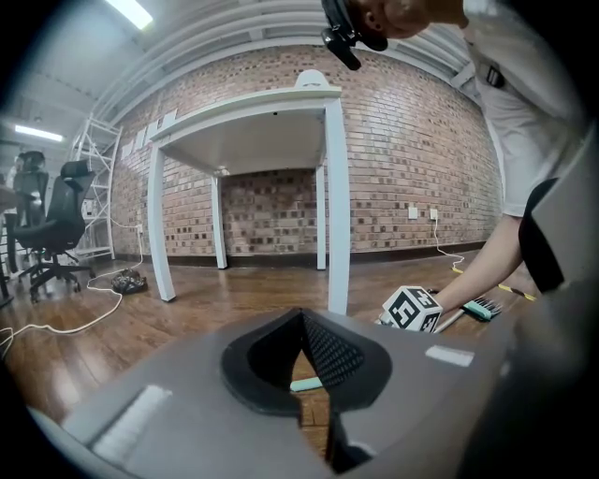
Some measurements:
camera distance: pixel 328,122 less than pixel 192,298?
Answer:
yes
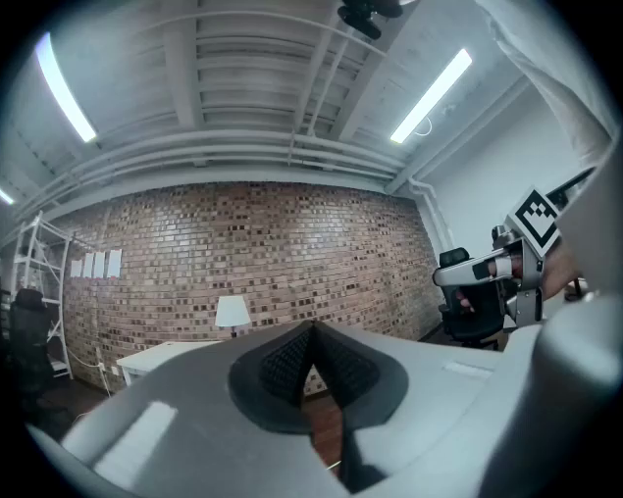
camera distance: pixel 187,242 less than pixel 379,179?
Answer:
yes
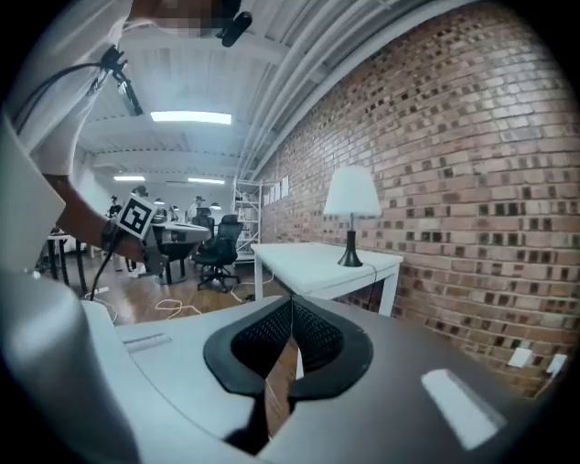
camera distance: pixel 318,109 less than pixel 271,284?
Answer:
yes
